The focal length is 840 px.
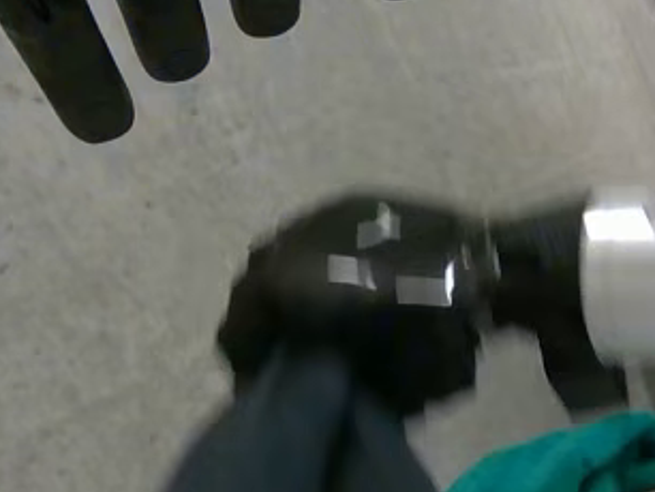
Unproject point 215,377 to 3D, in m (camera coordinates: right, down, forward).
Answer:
(-0.116, 0.139, 0.890)

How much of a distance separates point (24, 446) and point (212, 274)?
284mm

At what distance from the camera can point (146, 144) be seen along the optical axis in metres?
0.94

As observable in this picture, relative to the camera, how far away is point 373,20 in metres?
1.35

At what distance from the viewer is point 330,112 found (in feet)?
3.91

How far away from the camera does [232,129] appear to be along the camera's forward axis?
1043mm

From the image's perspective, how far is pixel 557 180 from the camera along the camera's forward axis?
1644 mm

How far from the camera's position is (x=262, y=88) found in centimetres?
110.8

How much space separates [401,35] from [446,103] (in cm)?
13.4

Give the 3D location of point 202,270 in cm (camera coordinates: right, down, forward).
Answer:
(-13.3, 2.8, 93.2)

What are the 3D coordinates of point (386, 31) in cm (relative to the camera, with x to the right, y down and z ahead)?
(9.6, -33.9, 136.7)

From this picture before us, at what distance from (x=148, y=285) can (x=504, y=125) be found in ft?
2.91

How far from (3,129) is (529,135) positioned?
104.8 centimetres

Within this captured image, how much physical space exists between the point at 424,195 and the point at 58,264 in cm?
62.3

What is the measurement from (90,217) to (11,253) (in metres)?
0.10

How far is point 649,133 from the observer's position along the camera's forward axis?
6.984 ft

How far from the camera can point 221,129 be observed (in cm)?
103.1

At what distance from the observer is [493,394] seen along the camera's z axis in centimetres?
123.7
